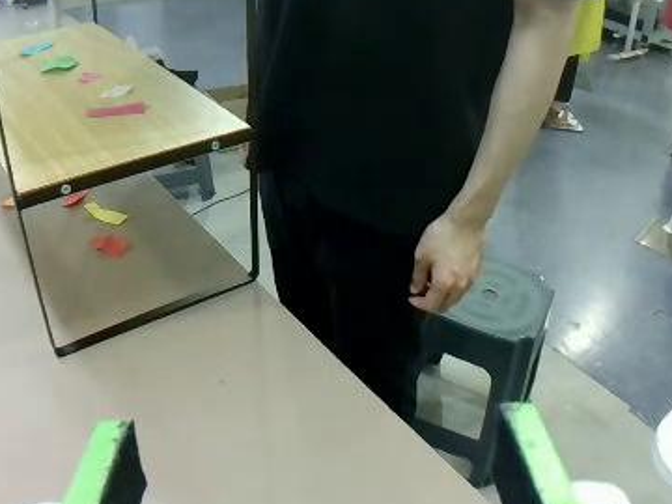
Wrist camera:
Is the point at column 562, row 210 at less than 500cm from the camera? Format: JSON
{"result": true}

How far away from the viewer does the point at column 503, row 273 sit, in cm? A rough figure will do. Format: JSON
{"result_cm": 144}

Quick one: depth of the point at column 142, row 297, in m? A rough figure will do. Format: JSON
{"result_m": 0.61}

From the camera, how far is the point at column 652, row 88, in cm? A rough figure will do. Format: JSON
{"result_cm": 378}

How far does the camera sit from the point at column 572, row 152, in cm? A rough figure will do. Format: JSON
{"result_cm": 292}

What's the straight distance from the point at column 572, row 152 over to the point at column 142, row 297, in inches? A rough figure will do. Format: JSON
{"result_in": 105}

